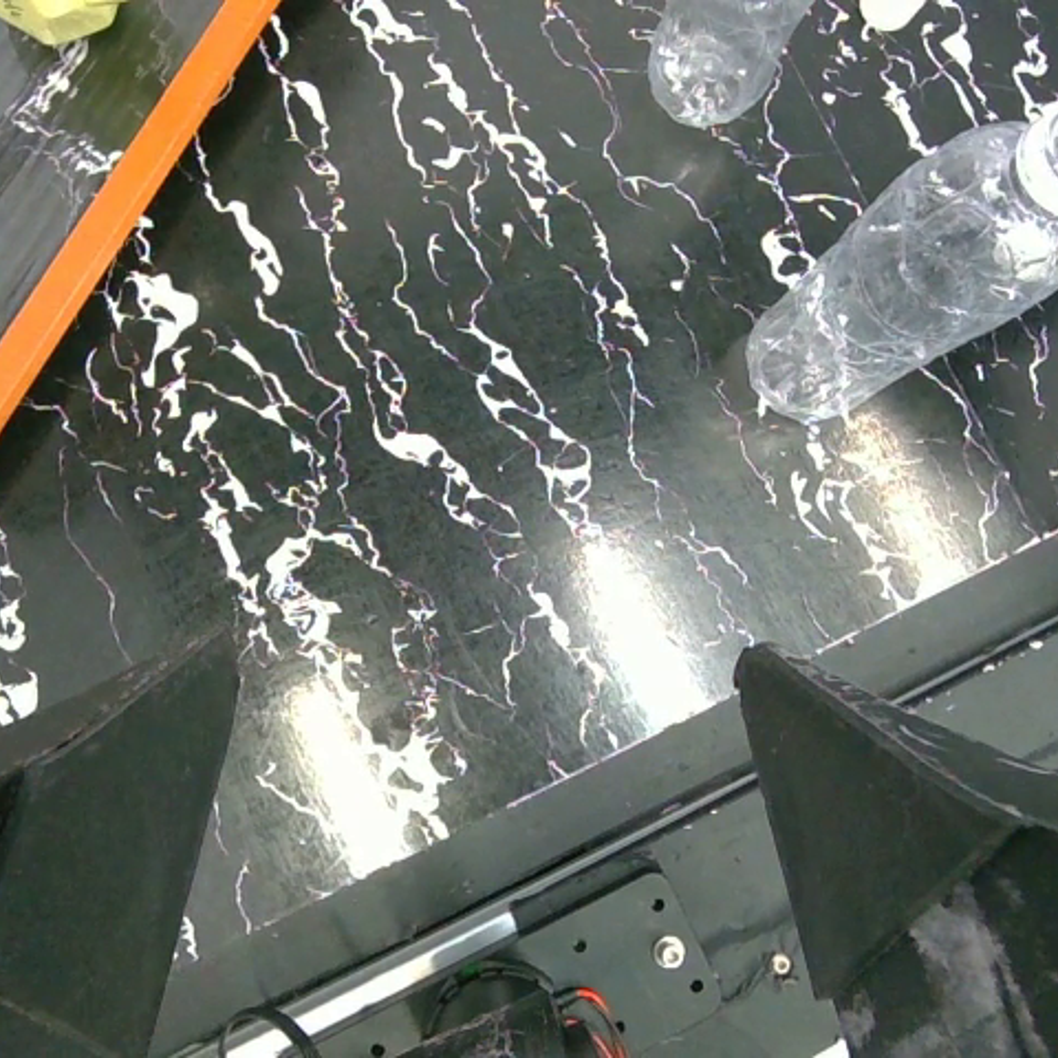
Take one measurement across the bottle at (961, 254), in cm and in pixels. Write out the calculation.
True span ~ 6.0 cm
Edges: (908, 171), (1005, 321)
Span in pixels = sqrt((1005 - 908)**2 + (321 - 171)**2) = 179 px
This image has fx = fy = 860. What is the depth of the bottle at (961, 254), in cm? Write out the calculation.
Depth = focal length * true span / span in pixels = 860 * 6.0 / 179 = 28.8 cm
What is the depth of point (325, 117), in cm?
43.8
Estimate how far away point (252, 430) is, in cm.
41.8
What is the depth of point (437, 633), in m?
0.412
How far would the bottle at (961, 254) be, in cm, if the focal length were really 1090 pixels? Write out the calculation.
Depth = focal length * true span / span in pixels = 1090 * 6.0 / 179 = 36.5 cm
